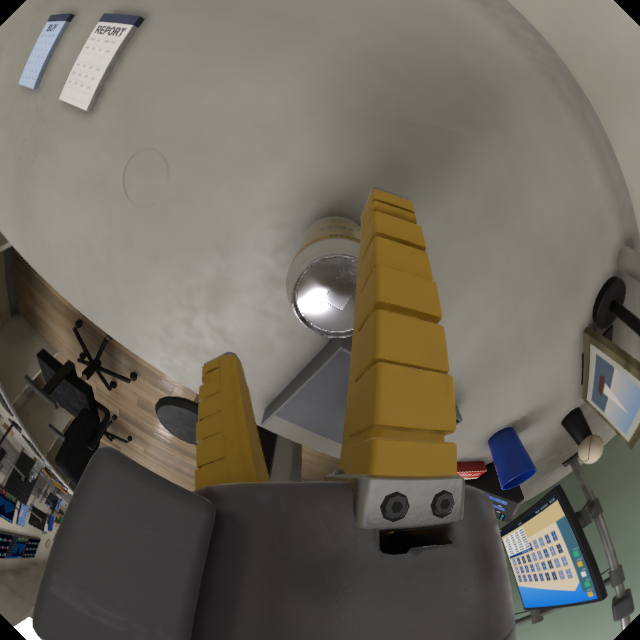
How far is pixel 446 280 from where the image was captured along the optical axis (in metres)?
0.270

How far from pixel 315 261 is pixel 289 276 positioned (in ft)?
0.082

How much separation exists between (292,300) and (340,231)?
0.189 ft

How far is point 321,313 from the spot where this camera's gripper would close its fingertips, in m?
0.026

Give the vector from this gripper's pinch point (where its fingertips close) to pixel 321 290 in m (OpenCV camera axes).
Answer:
(-0.009, -0.027, 0.013)

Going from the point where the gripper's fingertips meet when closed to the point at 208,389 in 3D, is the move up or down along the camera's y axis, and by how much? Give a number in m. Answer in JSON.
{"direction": "down", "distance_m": 0.025}

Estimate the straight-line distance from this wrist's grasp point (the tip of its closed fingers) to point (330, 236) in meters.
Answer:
0.063

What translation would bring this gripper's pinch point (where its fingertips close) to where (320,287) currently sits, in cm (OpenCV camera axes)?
(-0.9, -2.9, 1.2)

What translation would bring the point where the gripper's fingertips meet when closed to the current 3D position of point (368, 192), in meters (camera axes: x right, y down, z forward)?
(0.037, -0.132, 0.087)

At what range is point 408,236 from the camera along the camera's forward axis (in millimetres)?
71

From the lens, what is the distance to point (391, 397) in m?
0.041

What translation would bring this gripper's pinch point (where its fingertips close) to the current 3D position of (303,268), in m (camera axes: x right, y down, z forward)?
(-0.019, -0.039, 0.004)

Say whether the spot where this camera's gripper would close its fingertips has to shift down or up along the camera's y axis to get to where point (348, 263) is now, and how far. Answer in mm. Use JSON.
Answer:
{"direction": "up", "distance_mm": 41}

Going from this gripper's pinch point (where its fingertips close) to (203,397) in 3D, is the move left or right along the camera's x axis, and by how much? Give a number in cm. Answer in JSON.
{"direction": "left", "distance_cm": 6.6}

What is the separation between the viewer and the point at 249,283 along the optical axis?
28.2 cm

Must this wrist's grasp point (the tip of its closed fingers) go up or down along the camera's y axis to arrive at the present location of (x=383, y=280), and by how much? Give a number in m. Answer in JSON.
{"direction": "up", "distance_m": 0.019}

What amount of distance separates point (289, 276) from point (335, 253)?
3.4 cm

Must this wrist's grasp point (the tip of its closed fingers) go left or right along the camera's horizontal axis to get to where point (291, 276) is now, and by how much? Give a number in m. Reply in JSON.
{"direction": "left", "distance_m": 0.027}

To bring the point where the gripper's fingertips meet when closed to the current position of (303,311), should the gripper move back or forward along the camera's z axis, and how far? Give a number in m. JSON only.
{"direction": "forward", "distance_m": 0.021}

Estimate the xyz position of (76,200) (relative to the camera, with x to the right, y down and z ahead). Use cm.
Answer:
(-33.3, -16.4, 22.0)
